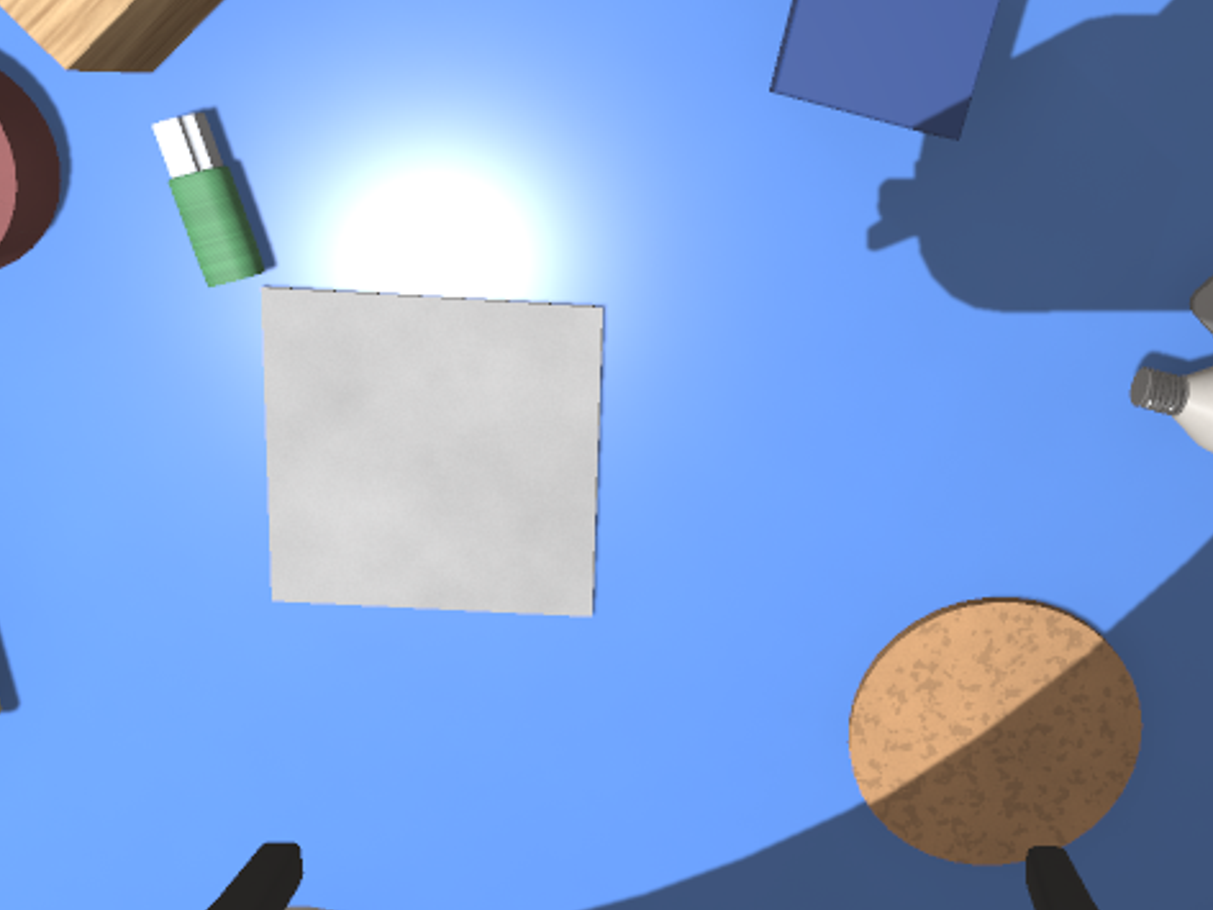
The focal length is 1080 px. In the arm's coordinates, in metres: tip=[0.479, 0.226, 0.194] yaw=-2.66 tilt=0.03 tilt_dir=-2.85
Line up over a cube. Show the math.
Cube: at (891, 16)
Where the gripper would land: (711, 355)
Error right in the picture ~ 0.043 m
Error up in the picture ~ 0.093 m
Picture right, in the arm's axes = (cos(yaw), sin(yaw)) = (cos(-2.66), sin(-2.66)) = (-0.886, -0.463)
Picture up, in the arm's axes = (-sin(yaw), cos(yaw)) = (0.463, -0.886)
Move = error right * picture right + error up * picture up = 0.043 * (-0.886, -0.463) + 0.093 * (0.463, -0.886) = (0.005, -0.102) m
Target = tip + move = (0.479, 0.226) + (0.005, -0.102) = (0.484, 0.124) m
Length of the move = sqrt(0.005**2 + (-0.102)**2) = 0.102 m
Already lined up (within 0.02 m)? 0.102 >= 0.02, so no
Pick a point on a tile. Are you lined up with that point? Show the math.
Tile: at (432, 449)
Where the gripper would land: (711, 355)
Error right in the picture ~ -0.083 m
Error up in the picture ~ -0.029 m
Picture right, in the arm's axes = (cos(yaw), sin(yaw)) = (cos(-2.66), sin(-2.66)) = (-0.886, -0.463)
Picture up, in the arm's axes = (-sin(yaw), cos(yaw)) = (0.463, -0.886)
Move = error right * picture right + error up * picture up = -0.083 * (-0.886, -0.463) + (-0.029) * (0.463, -0.886) = (0.060, 0.064) m
Target = tip + move = (0.479, 0.226) + (0.060, 0.064) = (0.539, 0.290) m
Length of the move = sqrt(0.060**2 + 0.064**2) = 0.088 m
Lined up (within 0.02 m)? 0.088 >= 0.02, so no
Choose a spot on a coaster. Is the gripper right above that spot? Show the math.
Coaster: at (993, 729)
Where the gripper would land: (711, 355)
Error right in the picture ~ 0.088 m
Error up in the picture ~ -0.121 m
Picture right, in the arm's axes = (cos(yaw), sin(yaw)) = (cos(-2.66), sin(-2.66)) = (-0.886, -0.463)
Picture up, in the arm's axes = (-sin(yaw), cos(yaw)) = (0.463, -0.886)
Move = error right * picture right + error up * picture up = 0.088 * (-0.886, -0.463) + (-0.121) * (0.463, -0.886) = (-0.134, 0.066) m
Target = tip + move = (0.479, 0.226) + (-0.134, 0.066) = (0.345, 0.292) m
Length of the move = sqrt((-0.134)**2 + 0.066**2) = 0.149 m
Lined up (within 0.02 m)? 0.149 >= 0.02, so no
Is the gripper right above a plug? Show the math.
Plug: at (209, 201)
Where the gripper would land: (711, 355)
Error right in the picture ~ -0.135 m
Error up in the picture ~ 0.046 m
Picture right, in the arm's axes = (cos(yaw), sin(yaw)) = (cos(-2.66), sin(-2.66)) = (-0.886, -0.463)
Picture up, in the arm's axes = (-sin(yaw), cos(yaw)) = (0.463, -0.886)
Move = error right * picture right + error up * picture up = -0.135 * (-0.886, -0.463) + 0.046 * (0.463, -0.886) = (0.141, 0.022) m
Target = tip + move = (0.479, 0.226) + (0.141, 0.022) = (0.620, 0.248) m
Length of the move = sqrt(0.141**2 + 0.022**2) = 0.143 m
Lined up (within 0.02 m)? 0.143 >= 0.02, so no
